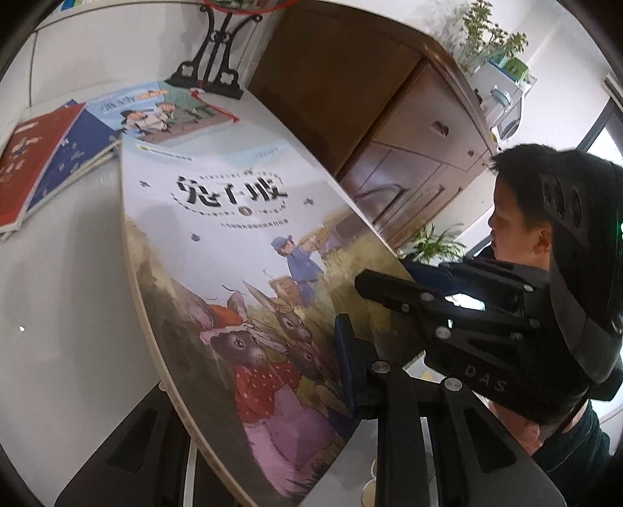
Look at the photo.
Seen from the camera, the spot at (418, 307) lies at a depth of 0.106 meters.
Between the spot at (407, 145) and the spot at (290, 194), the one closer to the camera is the spot at (290, 194).
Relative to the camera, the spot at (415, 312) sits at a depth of 0.108 meters.
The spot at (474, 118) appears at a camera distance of 0.363 meters.
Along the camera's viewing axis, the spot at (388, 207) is 0.613 meters out.
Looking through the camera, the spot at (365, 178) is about 0.383 meters away.
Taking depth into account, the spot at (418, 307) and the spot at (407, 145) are 0.355 meters apart.
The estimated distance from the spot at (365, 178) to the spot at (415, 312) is 0.324 meters.
